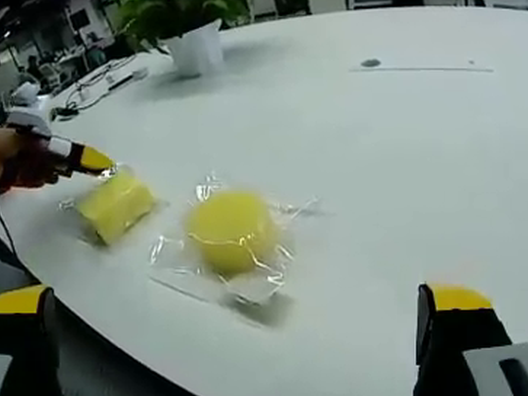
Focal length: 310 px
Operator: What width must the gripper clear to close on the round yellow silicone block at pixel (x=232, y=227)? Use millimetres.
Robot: 72
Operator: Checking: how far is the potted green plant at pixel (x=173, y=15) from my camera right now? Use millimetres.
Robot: 694
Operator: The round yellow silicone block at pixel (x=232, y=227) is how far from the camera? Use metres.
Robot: 0.266
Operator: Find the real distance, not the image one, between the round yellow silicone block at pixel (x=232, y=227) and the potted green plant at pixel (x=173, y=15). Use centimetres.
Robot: 61.4
